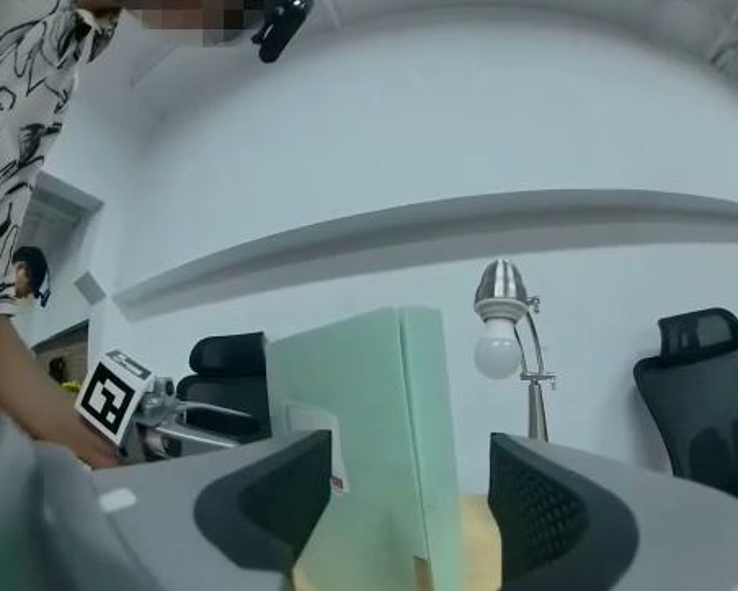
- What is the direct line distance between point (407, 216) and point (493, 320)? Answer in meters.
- Point (493, 320) lies at a distance from point (407, 216) of about 0.666 metres.
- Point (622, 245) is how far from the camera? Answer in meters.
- In camera coordinates, point (622, 245) has a depth of 0.643 metres.
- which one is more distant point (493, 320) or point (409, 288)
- Out of point (493, 320) and point (409, 288), the one further from the camera is point (409, 288).
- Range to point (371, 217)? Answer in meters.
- The camera is separated from point (371, 217) by 0.826 metres.
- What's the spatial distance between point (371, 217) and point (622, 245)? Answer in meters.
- A straight line from point (371, 217) to point (622, 245) would be 0.963 metres long.
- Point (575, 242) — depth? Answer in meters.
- Point (575, 242) is at a depth of 0.706 metres.
